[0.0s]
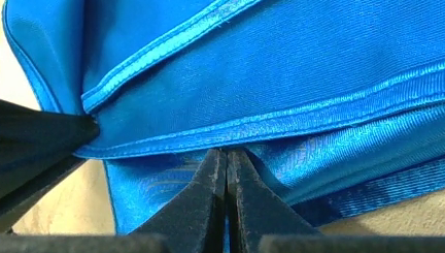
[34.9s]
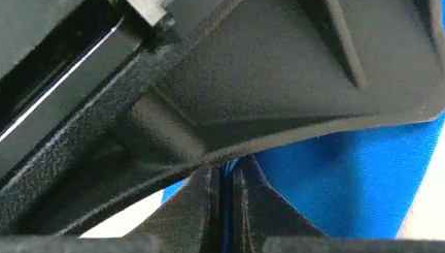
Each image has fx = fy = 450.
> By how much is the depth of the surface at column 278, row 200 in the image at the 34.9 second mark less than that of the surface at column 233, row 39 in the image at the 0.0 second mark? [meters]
0.055
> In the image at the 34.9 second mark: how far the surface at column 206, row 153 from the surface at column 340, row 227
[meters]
0.074
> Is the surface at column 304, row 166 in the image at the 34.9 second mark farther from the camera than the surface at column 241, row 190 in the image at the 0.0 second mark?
Yes
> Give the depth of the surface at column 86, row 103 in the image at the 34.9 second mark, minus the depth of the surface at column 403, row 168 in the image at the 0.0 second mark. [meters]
-0.057
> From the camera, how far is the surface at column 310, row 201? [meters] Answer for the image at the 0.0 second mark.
0.139
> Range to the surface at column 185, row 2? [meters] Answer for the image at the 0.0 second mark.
0.165
